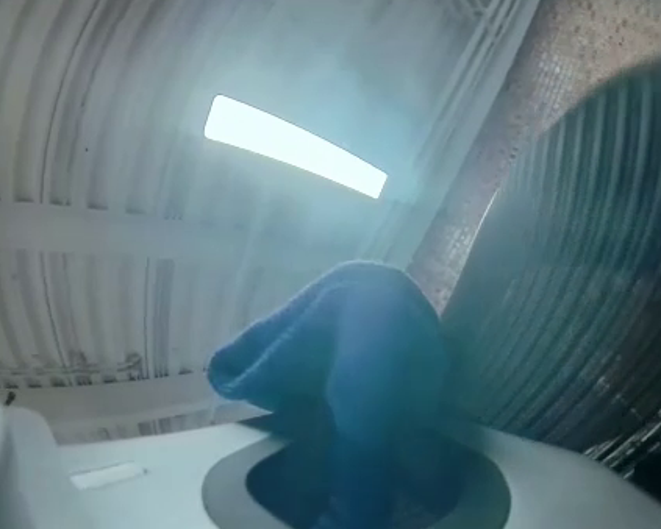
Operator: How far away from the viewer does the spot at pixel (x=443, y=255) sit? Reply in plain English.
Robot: Around 7ft.
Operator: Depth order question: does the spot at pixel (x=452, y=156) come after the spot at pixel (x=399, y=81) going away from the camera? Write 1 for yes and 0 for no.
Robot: 1
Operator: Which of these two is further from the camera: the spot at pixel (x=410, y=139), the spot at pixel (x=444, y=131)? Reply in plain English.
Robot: The spot at pixel (x=410, y=139) is further.
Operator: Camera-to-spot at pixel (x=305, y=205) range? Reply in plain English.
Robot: About 7ft from the camera.
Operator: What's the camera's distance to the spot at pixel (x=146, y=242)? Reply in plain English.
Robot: I'd estimate 4ft.
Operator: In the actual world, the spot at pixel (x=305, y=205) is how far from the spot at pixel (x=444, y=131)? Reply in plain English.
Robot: roughly 5ft
